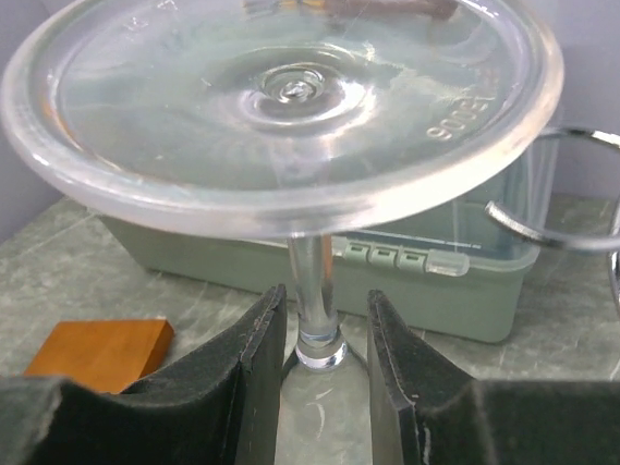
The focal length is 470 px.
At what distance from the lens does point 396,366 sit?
3.29 inches

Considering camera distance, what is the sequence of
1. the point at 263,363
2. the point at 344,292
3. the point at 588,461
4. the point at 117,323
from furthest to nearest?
the point at 117,323
the point at 344,292
the point at 263,363
the point at 588,461

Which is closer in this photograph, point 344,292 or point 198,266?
point 344,292

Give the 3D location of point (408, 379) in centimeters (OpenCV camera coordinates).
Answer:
(1.6, 2.5, 7.7)

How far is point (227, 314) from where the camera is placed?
1.522ft

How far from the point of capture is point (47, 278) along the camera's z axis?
1.891 feet

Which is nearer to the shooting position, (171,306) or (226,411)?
(226,411)

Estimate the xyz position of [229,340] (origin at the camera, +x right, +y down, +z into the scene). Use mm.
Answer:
(-17, 23, 102)

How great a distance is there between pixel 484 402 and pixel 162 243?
18.10 inches

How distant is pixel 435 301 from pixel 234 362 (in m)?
0.278

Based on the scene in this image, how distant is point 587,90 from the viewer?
0.403m

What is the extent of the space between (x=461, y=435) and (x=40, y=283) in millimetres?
628

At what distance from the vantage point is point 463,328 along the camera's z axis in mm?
360

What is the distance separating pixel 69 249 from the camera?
612 millimetres

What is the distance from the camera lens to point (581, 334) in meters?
0.355

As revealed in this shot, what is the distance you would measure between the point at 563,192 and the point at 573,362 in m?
0.213

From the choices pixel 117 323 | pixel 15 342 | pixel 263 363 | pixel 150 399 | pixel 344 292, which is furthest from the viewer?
pixel 15 342

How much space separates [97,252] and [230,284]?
21.4cm

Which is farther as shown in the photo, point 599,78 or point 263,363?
point 599,78

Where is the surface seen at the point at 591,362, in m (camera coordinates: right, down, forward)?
(0.211, 0.097, 0.336)

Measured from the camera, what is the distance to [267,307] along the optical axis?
0.410 ft

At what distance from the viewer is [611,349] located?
34.0 centimetres

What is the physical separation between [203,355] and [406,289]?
269 mm
